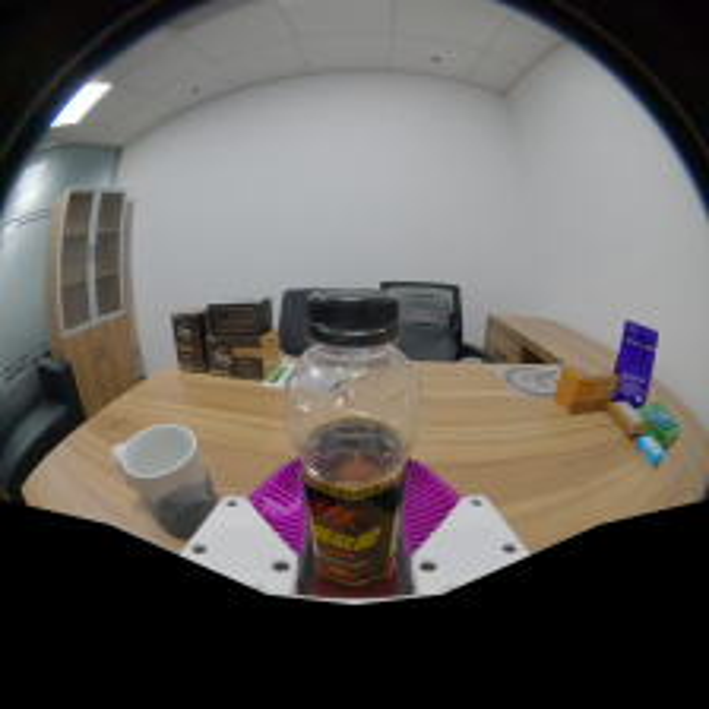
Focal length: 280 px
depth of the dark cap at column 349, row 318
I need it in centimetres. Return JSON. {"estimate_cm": 9.2}
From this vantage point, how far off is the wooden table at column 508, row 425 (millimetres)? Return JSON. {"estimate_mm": 398}
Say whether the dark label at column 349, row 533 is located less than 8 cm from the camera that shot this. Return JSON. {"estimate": false}
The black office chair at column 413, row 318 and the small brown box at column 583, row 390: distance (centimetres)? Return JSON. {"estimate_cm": 90.4}
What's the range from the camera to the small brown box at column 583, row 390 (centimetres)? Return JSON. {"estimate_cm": 38.8}
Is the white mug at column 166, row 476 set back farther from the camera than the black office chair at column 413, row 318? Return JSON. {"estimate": false}
